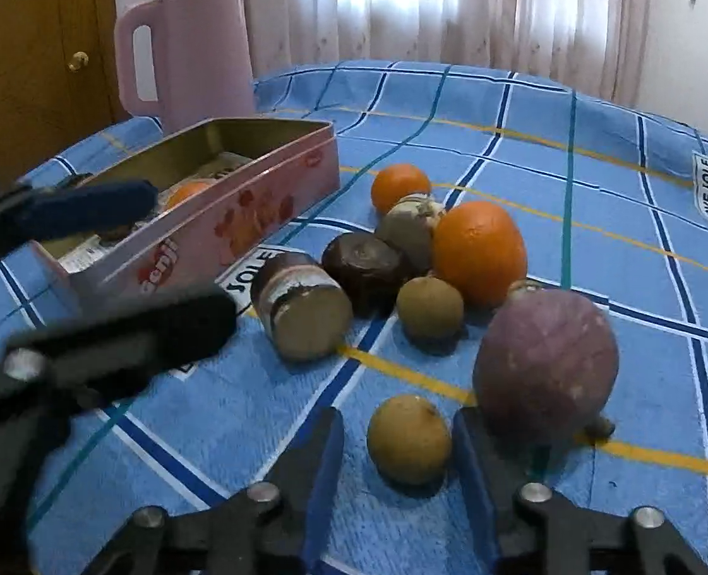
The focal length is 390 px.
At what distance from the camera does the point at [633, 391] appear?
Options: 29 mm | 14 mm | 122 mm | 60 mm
122 mm
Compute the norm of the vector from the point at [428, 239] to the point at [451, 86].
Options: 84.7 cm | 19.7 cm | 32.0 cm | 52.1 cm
32.0 cm
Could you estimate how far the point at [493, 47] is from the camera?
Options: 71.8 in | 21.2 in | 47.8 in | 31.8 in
47.8 in
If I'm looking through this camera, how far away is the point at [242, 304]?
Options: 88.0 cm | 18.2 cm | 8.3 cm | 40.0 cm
18.2 cm
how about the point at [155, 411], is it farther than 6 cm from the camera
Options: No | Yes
Yes
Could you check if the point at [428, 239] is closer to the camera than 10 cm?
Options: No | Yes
No
